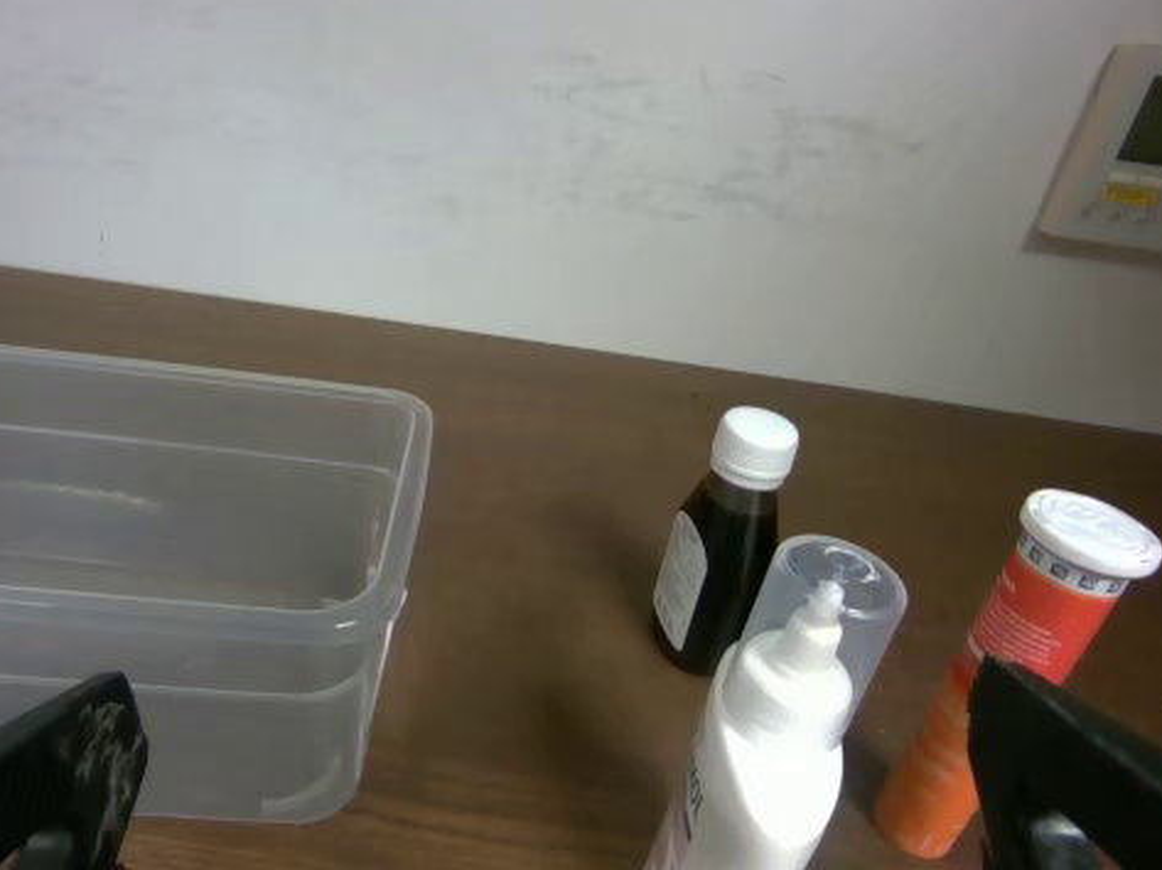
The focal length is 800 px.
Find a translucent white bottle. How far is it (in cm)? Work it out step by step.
Location: (745, 819)
Opposite edges: (711, 692), (838, 738)
Size in the image = √((838 - 711)² + (738 - 692)²) = 135 px
Physical size ≈ 2.9 cm
Distance from the camera = focal length · physical size / size in the image = 800 · 2.9 / 135 = 17.2 cm
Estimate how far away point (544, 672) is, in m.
0.325
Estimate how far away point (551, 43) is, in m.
0.523
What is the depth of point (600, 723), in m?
0.304
